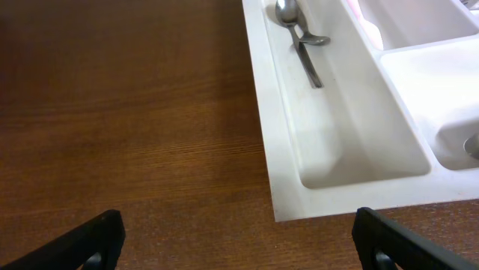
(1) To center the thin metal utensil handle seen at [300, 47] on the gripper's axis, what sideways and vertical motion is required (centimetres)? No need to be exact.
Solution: It's 7 centimetres right and 4 centimetres up in the gripper's frame.
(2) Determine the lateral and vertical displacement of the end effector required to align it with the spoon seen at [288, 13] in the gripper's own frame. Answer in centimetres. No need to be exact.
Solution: The alignment correction needed for the spoon seen at [288, 13] in the end effector's frame is 6 centimetres right and 8 centimetres up.
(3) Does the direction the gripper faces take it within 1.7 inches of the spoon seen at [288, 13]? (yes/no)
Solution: no
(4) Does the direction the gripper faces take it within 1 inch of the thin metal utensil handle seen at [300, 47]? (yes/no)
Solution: no
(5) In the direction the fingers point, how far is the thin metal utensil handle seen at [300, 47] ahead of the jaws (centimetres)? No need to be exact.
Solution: 21 centimetres from the fingertips.
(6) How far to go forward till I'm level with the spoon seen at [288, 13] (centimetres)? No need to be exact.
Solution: 25 centimetres forward.
